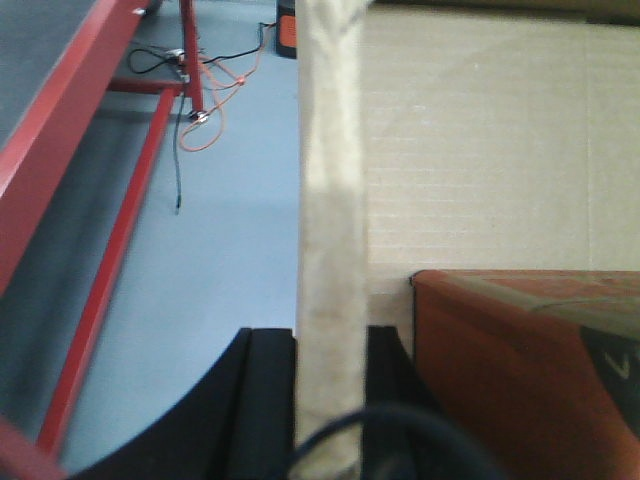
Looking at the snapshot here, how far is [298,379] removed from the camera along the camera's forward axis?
0.280 feet

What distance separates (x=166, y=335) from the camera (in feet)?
3.519

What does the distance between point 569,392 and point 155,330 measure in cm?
101.4

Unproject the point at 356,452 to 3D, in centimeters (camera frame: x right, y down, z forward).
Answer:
(0.8, 3.7, 7.8)

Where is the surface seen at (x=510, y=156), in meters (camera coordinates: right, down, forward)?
(0.111, -0.034, 0.272)

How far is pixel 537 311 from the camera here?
0.175 meters

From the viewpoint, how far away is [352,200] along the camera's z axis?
0.084 metres

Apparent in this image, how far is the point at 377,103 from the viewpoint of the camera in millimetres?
265

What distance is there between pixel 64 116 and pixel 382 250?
0.685 meters

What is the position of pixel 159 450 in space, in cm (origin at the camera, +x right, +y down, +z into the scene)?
(-2.0, 3.1, 6.7)

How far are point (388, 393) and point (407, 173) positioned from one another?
7.56 inches

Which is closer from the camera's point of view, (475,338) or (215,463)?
(215,463)

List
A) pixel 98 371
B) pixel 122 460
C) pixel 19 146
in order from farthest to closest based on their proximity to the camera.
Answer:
pixel 98 371 > pixel 19 146 > pixel 122 460

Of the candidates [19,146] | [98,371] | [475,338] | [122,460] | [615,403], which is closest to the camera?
[122,460]

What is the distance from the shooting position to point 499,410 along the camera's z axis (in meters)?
0.211

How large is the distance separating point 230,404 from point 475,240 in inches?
8.44

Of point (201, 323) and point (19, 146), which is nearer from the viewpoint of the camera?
point (19, 146)

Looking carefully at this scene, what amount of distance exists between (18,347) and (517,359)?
3.662ft

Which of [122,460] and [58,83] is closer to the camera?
[122,460]

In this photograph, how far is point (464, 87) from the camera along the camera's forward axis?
0.887ft

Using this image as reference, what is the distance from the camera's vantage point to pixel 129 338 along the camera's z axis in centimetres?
106.3

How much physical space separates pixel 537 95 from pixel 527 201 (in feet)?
0.195

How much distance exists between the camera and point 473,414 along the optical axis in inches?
9.21
